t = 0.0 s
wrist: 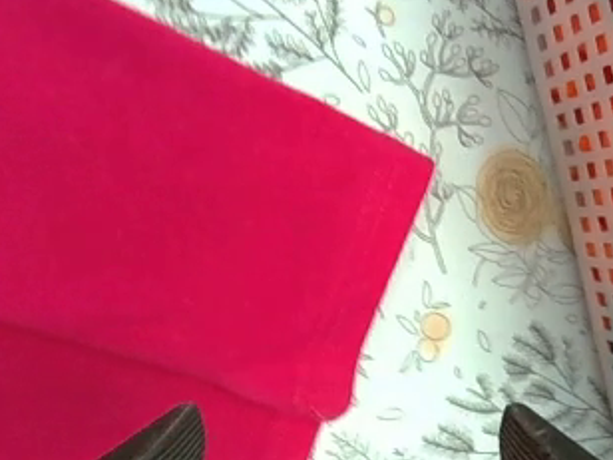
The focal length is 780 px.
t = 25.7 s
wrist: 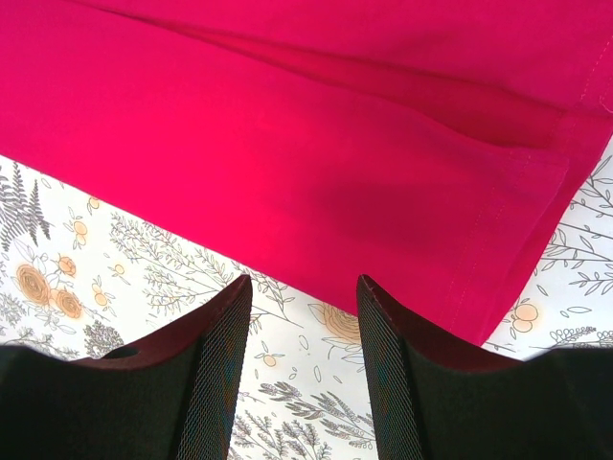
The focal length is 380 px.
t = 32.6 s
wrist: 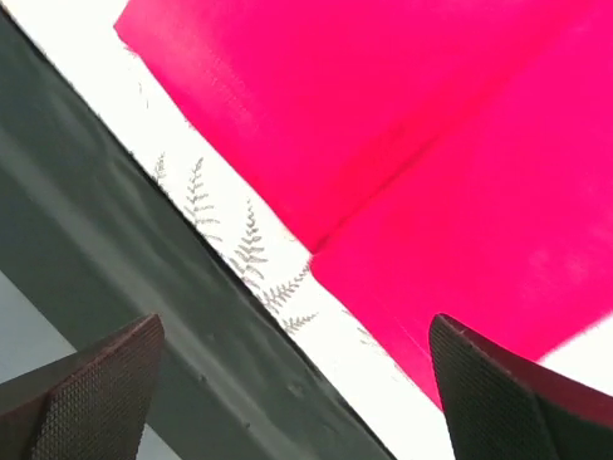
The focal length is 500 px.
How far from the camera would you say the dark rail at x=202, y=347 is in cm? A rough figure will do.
Roughly 27 cm from the viewpoint.
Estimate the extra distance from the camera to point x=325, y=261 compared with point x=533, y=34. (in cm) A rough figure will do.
5 cm, approximately.
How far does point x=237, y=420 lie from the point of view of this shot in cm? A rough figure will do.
Close to 29 cm.
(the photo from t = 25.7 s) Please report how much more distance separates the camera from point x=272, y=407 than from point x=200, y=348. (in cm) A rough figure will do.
Something like 19 cm.
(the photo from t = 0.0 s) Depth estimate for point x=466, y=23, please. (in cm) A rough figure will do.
Close to 32 cm.
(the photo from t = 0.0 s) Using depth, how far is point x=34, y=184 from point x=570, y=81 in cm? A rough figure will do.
About 19 cm apart.
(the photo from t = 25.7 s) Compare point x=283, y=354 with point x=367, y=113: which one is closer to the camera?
Pretty sure it's point x=367, y=113.
